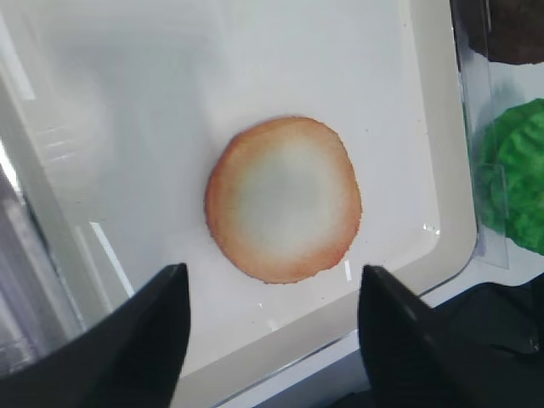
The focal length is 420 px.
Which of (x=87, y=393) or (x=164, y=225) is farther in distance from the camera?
(x=164, y=225)

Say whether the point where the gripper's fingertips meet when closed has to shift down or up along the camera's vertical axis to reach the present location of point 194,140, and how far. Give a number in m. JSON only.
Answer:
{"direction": "up", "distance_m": 0.051}

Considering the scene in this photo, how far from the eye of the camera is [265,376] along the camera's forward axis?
238mm

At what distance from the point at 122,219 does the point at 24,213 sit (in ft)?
0.141

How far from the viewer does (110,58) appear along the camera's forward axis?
0.644 ft

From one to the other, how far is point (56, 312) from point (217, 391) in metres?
0.095

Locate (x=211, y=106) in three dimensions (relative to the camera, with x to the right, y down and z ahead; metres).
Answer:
(-0.033, -0.041, 0.219)

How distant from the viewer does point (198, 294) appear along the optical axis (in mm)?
237

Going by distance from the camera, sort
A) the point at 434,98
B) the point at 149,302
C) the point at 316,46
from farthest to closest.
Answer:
1. the point at 434,98
2. the point at 316,46
3. the point at 149,302

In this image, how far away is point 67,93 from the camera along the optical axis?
0.629ft

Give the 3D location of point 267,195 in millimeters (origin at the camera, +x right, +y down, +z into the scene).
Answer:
(-3, 6, 225)

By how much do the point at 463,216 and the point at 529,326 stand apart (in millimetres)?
166

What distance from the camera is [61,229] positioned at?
0.655 ft

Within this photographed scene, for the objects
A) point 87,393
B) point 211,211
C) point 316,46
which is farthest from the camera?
point 316,46

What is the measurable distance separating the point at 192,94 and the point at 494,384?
0.185m

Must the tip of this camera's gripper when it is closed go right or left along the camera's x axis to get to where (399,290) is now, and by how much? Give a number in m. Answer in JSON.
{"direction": "right", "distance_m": 0.029}

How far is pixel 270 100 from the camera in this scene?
9.14 inches

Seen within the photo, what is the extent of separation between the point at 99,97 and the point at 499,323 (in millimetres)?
355

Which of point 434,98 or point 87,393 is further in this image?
point 434,98

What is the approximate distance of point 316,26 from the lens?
0.771ft

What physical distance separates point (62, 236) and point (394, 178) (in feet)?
0.657

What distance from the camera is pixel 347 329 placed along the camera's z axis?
0.260m

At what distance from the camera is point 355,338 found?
0.964ft

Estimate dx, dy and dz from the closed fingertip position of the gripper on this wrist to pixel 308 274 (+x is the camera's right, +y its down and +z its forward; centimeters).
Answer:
(2.0, 2.4, 12.2)

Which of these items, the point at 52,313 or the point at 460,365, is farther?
the point at 52,313

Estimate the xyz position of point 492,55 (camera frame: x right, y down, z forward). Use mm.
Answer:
(134, -79, 257)

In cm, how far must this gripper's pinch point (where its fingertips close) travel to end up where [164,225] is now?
11.6
